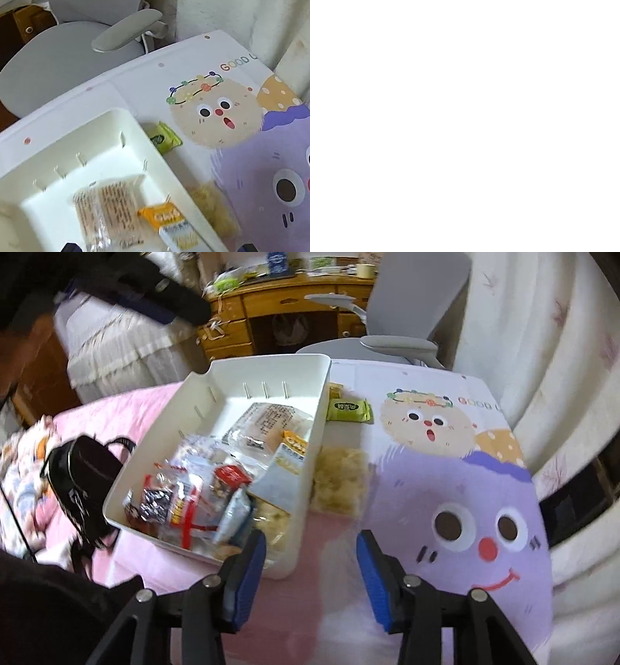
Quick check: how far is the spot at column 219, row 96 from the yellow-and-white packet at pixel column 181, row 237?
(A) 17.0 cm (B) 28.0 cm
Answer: B
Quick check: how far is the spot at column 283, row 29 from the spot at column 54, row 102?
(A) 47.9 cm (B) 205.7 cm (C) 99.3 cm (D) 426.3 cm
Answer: A
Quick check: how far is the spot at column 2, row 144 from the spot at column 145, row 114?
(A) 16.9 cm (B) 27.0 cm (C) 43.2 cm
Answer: B
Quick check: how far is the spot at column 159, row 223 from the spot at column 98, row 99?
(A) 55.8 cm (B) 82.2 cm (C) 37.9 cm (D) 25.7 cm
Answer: D
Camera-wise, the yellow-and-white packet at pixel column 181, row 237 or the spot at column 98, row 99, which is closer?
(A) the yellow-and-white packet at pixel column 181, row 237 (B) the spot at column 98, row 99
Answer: A
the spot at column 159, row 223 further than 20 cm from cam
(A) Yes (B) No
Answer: A
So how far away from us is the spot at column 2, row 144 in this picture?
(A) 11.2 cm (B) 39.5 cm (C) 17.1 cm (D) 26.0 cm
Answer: B
